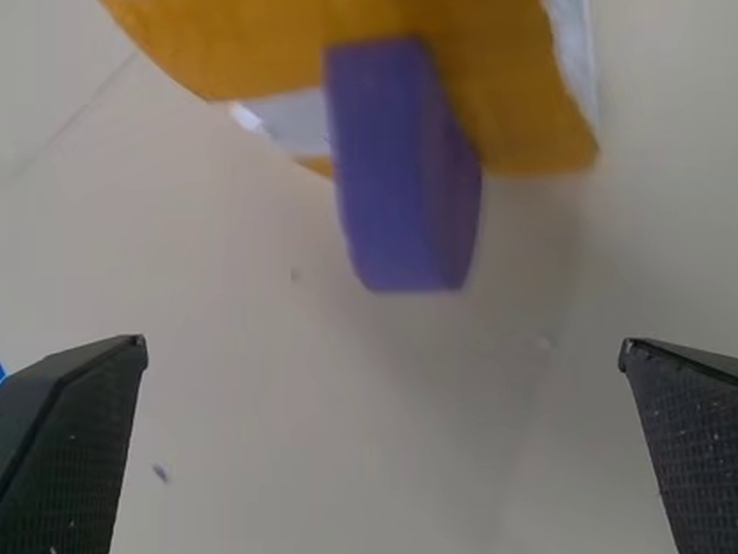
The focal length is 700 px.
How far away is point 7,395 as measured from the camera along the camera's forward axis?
0.237ft

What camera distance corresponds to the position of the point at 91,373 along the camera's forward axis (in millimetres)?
80

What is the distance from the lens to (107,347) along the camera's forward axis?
0.089 m

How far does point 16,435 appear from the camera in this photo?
65 millimetres

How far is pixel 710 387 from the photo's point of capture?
0.084 metres

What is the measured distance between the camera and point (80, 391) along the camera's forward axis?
0.251ft

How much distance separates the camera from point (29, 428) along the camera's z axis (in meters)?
0.066

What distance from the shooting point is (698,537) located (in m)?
0.087

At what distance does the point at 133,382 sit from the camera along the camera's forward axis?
9.3 centimetres
